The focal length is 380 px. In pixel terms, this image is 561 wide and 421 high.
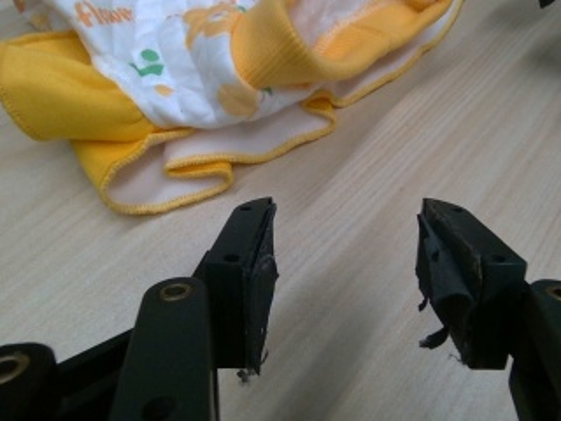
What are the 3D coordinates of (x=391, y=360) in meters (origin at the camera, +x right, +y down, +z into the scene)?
(0.035, 0.047, 0.116)

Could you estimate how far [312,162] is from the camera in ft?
0.506

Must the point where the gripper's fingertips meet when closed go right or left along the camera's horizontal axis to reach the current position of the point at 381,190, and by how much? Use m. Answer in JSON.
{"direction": "right", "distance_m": 0.020}

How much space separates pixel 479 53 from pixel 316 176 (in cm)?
12.4

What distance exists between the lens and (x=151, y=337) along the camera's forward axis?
0.197 feet

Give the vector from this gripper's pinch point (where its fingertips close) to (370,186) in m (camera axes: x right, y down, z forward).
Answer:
(0.016, -0.017, 0.037)

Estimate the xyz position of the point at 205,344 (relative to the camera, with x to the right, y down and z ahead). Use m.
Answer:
(-0.011, 0.020, 0.058)

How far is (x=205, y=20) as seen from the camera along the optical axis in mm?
142

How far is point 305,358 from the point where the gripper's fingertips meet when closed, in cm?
4.0

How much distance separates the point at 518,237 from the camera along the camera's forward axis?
138 mm

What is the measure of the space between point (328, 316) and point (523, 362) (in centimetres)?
6.5

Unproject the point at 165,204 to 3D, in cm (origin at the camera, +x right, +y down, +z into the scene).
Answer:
(-4.1, -0.2, 14.0)

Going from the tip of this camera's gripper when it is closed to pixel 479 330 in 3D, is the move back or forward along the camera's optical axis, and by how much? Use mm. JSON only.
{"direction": "back", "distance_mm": 42}

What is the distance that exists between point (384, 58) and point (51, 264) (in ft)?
0.528

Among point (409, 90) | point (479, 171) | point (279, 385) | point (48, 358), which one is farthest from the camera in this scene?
point (409, 90)

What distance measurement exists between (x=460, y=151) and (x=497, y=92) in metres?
0.049

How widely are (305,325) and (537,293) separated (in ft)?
0.238

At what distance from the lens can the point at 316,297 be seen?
126mm

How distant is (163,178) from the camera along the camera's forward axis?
0.147 metres

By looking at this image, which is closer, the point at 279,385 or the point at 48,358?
the point at 48,358

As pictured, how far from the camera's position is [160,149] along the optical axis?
0.153 metres

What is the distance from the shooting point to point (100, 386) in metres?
0.065

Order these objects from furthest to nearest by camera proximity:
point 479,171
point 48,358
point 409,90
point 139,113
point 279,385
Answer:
point 409,90 → point 479,171 → point 139,113 → point 279,385 → point 48,358

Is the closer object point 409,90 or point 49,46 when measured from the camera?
point 49,46

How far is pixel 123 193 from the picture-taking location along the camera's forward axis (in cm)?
14.3

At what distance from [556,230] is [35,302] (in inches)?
7.32
